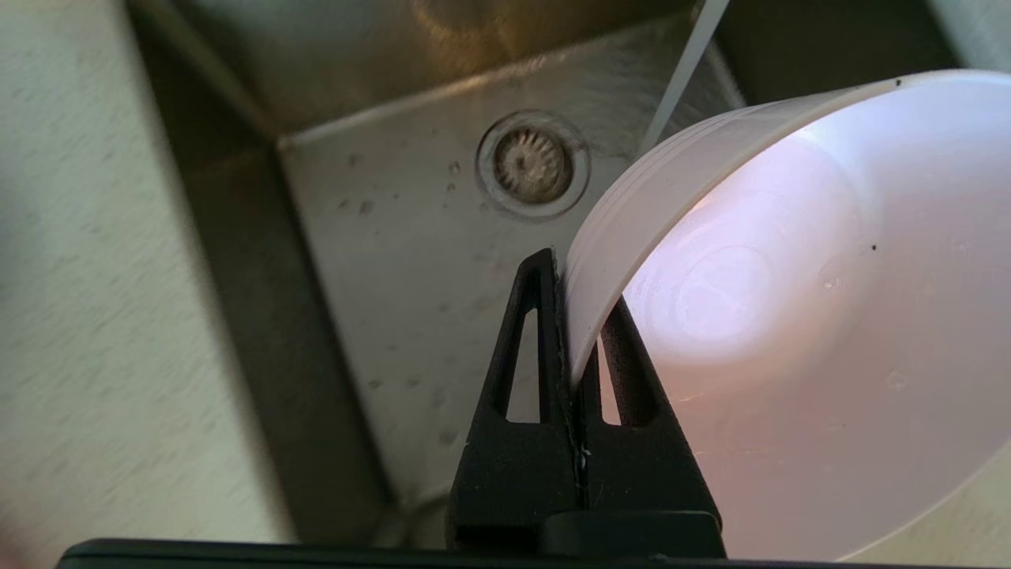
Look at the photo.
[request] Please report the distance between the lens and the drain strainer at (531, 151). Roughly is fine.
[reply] ~0.53 m
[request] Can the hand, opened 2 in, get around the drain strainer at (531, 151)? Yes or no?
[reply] No
